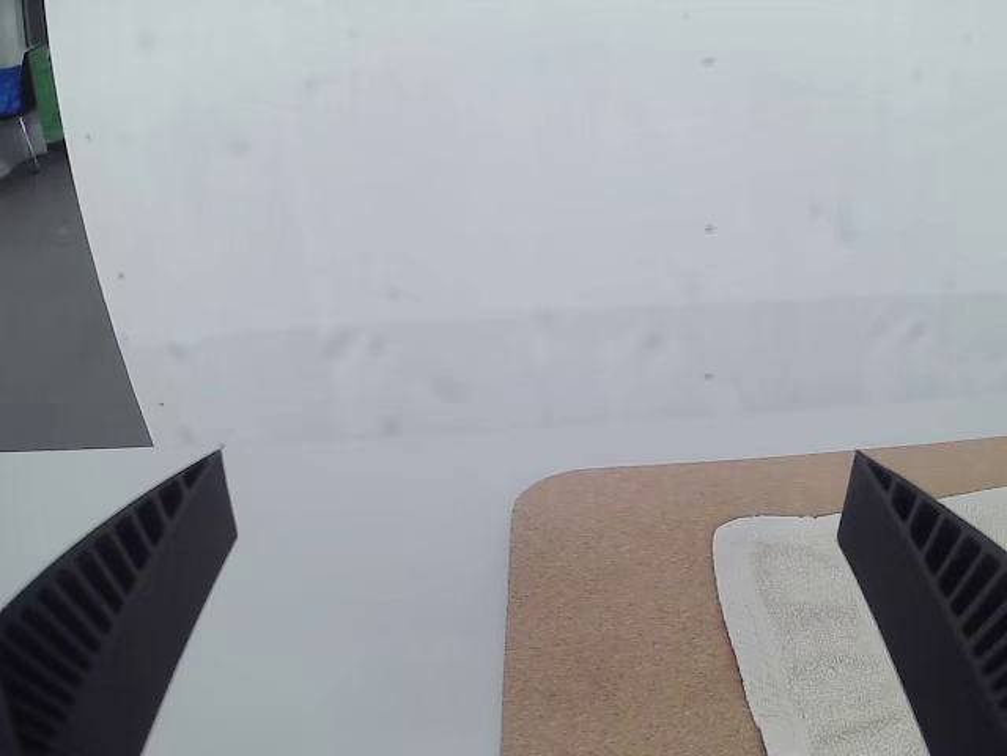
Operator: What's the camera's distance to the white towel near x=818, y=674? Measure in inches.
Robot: 13.1 in
